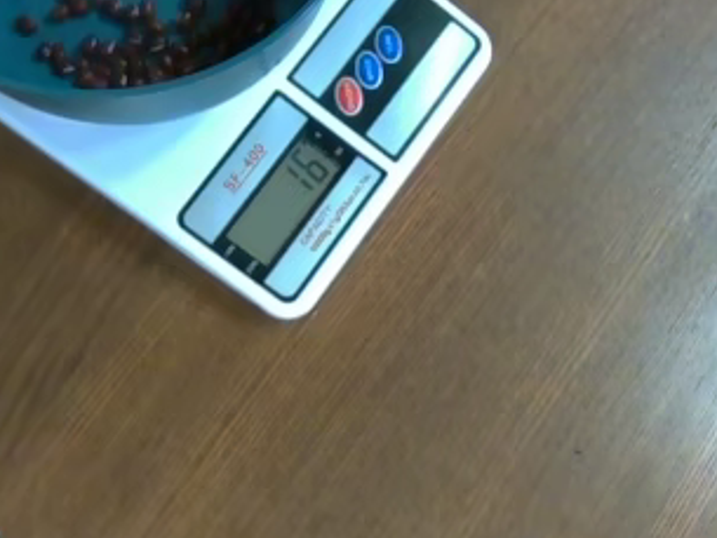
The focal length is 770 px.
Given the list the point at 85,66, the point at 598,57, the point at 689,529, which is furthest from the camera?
the point at 598,57

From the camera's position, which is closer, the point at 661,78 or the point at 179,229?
the point at 179,229

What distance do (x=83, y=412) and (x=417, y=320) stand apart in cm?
13.8

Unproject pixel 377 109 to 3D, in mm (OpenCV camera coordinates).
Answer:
(8, -65, 318)

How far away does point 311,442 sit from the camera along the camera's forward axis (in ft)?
0.99

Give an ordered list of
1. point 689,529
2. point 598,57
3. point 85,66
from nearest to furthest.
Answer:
point 85,66
point 689,529
point 598,57

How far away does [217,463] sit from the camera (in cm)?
29.7

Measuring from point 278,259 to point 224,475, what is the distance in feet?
0.29

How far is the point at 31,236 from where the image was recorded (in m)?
0.31

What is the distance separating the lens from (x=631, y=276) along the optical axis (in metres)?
0.33

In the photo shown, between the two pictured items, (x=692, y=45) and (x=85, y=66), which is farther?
(x=692, y=45)

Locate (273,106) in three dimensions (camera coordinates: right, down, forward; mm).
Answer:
(-34, -64, 310)

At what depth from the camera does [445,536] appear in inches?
11.74

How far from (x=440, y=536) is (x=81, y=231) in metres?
0.19

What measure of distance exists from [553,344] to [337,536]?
0.12 metres

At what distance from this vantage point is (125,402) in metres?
0.30

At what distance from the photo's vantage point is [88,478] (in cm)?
29.2

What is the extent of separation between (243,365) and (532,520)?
0.13 metres

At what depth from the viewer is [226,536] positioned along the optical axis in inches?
11.46

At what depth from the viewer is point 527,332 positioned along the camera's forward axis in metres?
0.32

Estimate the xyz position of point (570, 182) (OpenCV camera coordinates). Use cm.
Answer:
(9.3, -3.8, 33.7)

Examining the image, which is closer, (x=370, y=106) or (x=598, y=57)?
(x=370, y=106)

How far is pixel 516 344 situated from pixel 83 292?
0.585 feet
